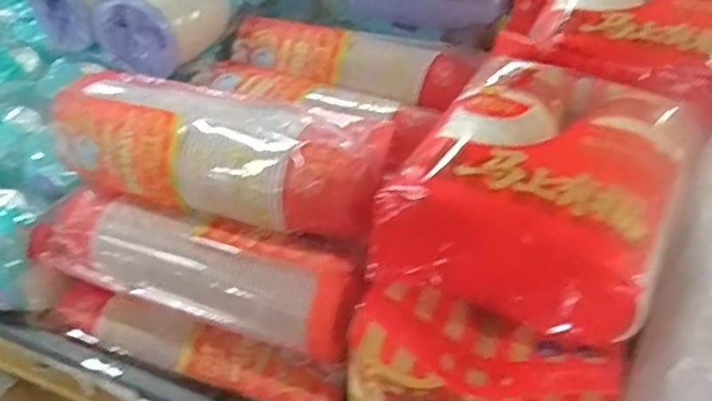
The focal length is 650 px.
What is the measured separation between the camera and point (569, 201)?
1.770 ft

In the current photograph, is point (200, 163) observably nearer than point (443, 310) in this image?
No

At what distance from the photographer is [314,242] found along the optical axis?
0.685 meters

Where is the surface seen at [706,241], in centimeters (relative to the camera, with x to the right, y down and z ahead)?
(29.0, 3.4, 54.1)

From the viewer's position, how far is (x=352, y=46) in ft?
3.210

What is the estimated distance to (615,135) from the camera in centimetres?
60.0

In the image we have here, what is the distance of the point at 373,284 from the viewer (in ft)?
1.947

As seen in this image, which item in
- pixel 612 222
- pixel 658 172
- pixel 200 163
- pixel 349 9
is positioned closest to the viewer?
pixel 612 222

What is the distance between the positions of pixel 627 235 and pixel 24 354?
2.439 ft

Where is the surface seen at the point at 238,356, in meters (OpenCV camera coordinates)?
(-0.133, 0.176, 0.731)

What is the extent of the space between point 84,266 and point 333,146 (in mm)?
368

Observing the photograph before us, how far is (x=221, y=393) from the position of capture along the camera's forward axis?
0.721 metres

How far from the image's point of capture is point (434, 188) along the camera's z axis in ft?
1.873

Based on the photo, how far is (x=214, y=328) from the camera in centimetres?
75.3

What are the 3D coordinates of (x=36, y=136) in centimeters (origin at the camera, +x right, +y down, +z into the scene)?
(-44.3, -8.9, 89.9)

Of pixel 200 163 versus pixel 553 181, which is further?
pixel 200 163

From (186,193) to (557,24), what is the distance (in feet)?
1.554

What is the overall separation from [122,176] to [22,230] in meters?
0.154

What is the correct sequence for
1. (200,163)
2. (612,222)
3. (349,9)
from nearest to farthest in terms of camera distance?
(612,222) → (200,163) → (349,9)

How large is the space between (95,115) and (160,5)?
0.267m

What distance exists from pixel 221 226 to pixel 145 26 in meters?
0.388

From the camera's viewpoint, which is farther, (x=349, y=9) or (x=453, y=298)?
(x=349, y=9)

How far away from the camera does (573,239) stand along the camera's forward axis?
526mm
